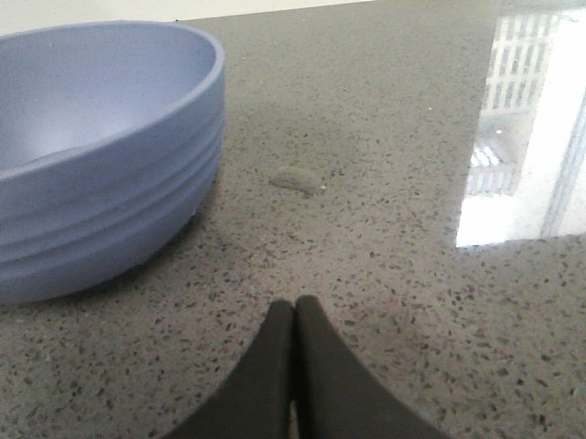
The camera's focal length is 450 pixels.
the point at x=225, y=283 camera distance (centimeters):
17.5
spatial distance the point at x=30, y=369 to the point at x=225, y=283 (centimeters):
7.0
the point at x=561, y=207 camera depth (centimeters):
19.6
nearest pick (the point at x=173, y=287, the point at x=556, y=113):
point at x=173, y=287
